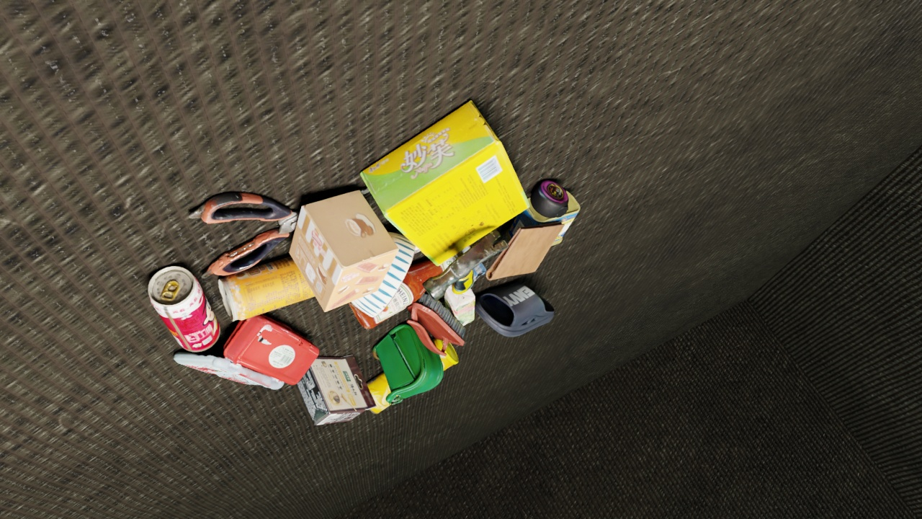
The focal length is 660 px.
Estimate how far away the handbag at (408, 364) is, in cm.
123.1
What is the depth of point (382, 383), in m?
1.37
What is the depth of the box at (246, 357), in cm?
97.5
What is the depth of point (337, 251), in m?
0.73
